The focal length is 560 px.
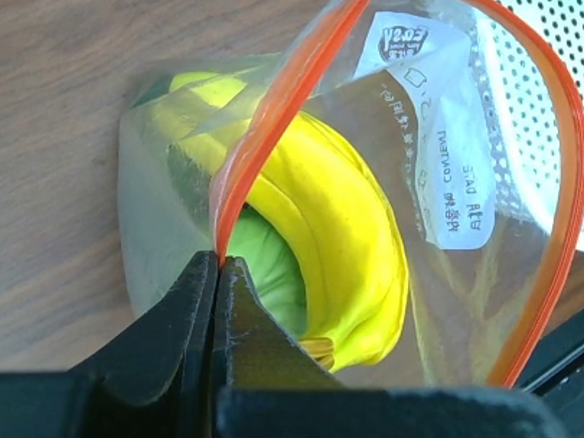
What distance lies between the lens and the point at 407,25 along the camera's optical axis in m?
0.21

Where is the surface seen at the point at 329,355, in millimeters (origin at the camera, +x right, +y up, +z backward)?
(16, -58, -248)

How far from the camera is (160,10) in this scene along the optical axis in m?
0.38

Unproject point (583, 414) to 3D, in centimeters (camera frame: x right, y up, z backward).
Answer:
(23.7, -15.9, -48.8)

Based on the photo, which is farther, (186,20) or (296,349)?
(186,20)

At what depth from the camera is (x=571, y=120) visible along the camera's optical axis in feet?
0.66

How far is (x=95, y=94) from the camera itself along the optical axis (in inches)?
14.34

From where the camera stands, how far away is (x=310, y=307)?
282 mm

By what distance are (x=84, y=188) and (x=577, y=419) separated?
430 mm

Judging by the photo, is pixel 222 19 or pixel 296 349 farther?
pixel 222 19

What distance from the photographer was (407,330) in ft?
0.86

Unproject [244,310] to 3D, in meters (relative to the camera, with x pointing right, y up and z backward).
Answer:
(-0.009, -0.017, -0.106)

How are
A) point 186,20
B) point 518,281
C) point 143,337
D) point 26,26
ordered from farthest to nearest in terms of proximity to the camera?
point 186,20 > point 26,26 > point 518,281 > point 143,337

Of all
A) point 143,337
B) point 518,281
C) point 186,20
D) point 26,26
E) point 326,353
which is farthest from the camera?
point 186,20

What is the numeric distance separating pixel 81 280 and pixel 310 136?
7.42 inches

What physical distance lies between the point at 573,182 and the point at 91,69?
0.971ft

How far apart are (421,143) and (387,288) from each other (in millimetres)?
67

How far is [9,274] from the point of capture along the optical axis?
34.6cm

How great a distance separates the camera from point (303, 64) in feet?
0.48

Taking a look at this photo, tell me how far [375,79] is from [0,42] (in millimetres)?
254

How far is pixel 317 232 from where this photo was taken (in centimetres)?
27.9

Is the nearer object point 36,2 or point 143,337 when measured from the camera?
point 143,337

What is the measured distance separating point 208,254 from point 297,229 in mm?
148
